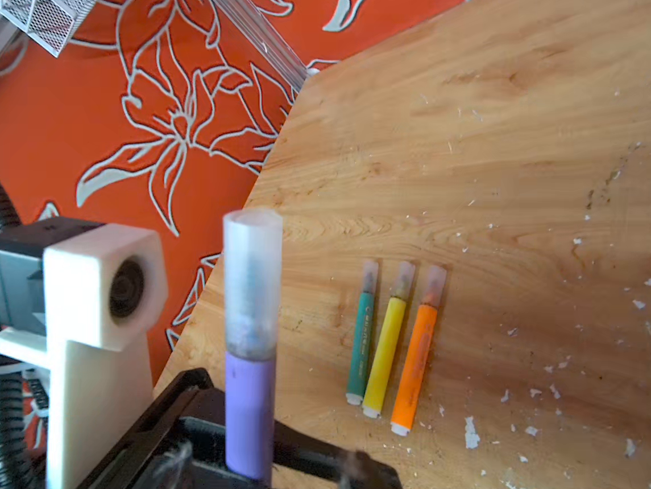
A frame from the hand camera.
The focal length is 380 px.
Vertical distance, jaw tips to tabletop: 220 mm
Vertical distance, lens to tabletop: 292 mm
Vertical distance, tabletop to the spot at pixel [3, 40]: 408 mm
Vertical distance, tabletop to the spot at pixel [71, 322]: 266 mm
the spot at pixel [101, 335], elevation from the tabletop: 259 mm
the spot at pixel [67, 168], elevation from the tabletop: 266 mm
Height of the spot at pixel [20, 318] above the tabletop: 276 mm
